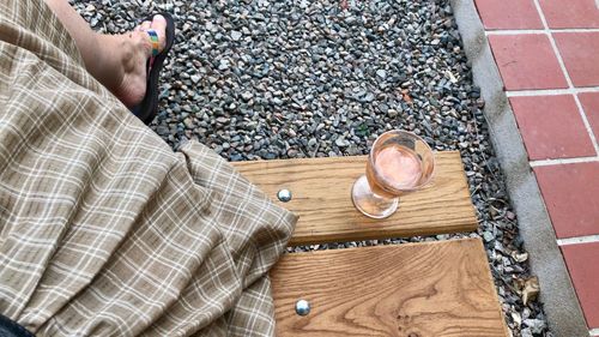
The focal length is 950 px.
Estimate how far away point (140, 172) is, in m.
1.201
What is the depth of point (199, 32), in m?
2.062
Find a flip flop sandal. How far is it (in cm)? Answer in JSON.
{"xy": [155, 70], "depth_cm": 190.3}
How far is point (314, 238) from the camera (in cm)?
139.2
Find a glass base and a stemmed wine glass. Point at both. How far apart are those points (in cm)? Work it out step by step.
Glass base: pixel (371, 200), depth ≈ 141.7 cm
Stemmed wine glass: pixel (392, 173), depth ≈ 138.3 cm
Offset in the image plane ≈ 4.9 cm
Depth offset = 141.7 - 138.3 = 3.4 cm
Total distance = √(offset in the image plane² + depth offset²) = √(4.9² + 3.4²) = 6.0 cm
